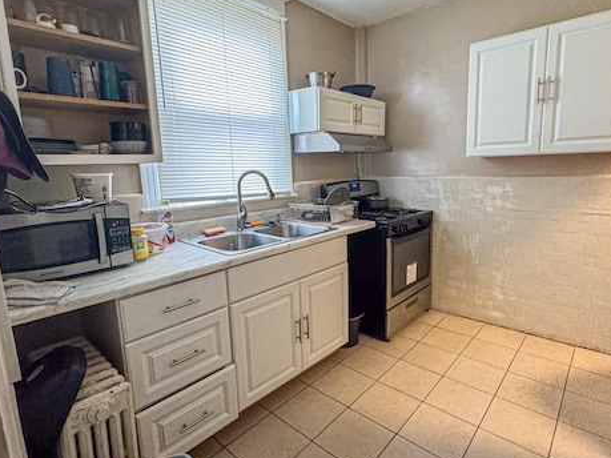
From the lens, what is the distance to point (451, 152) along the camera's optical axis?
2.72 m

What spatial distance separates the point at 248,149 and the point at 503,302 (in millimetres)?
2265

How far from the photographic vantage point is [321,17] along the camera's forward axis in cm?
283

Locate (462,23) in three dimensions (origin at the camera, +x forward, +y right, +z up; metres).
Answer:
(2.53, 1.20, 1.57)

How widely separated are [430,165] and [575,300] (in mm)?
1420

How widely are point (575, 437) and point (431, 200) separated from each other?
1791 millimetres

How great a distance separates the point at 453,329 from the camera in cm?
267

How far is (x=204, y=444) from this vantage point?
1717 millimetres

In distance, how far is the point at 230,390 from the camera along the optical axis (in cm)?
166

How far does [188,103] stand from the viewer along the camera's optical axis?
2.12m

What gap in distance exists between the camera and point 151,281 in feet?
4.39

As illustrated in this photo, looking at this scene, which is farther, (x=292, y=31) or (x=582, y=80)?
(x=292, y=31)

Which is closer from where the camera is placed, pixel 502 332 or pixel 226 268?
pixel 226 268

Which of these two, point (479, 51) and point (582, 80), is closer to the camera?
point (582, 80)

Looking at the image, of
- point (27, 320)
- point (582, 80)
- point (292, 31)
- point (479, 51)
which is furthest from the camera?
point (292, 31)

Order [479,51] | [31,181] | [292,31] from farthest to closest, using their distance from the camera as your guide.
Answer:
[292,31] → [479,51] → [31,181]

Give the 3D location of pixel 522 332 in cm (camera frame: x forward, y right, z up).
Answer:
(257, 166, -79)

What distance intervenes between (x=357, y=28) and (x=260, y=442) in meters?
3.29

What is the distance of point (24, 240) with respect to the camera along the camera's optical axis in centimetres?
127

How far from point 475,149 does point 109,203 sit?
224 centimetres

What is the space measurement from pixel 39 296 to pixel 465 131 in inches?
109

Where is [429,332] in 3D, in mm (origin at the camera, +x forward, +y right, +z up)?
(2656, 973, -802)

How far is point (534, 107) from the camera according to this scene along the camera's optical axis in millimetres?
2061
